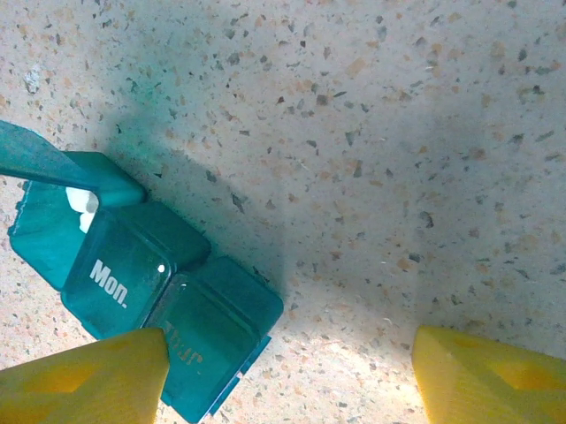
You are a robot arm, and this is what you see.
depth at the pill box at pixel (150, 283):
3.6 in
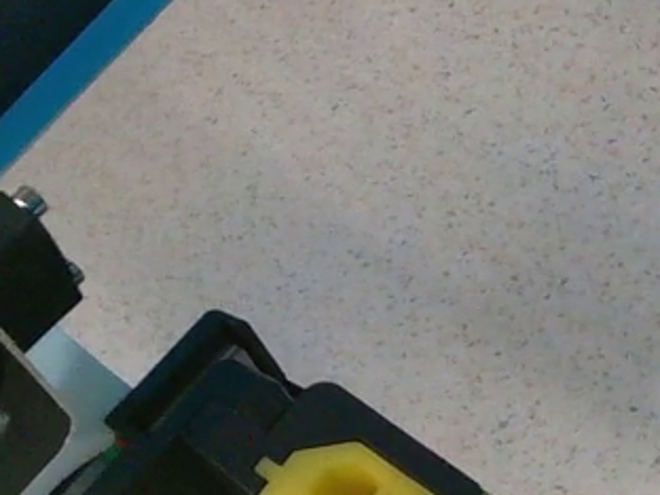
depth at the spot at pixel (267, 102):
23.6 in
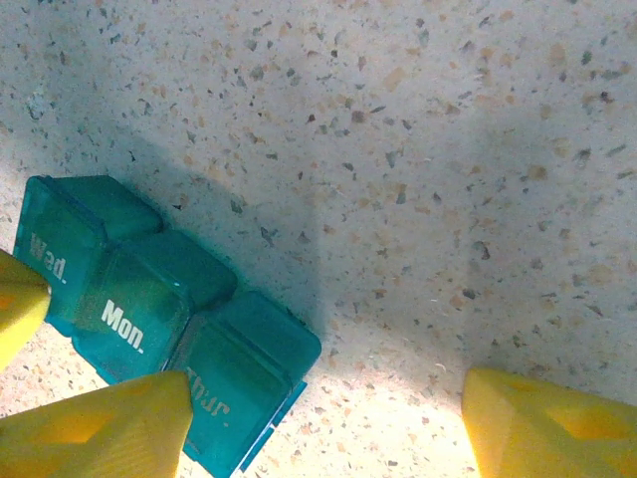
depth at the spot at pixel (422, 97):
3.4 in
